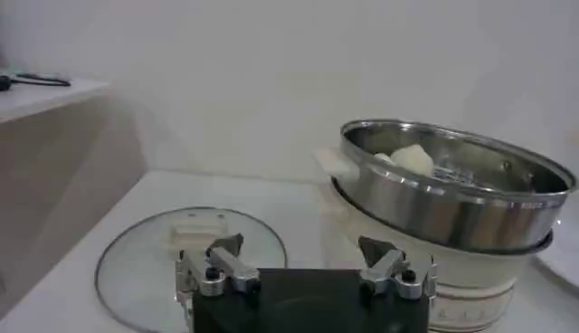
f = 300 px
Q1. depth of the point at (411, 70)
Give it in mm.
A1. 653 mm

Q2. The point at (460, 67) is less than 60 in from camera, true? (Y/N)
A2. Y

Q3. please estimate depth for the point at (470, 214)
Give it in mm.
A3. 295 mm

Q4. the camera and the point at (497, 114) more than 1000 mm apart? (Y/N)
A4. N

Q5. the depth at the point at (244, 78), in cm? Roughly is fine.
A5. 66 cm

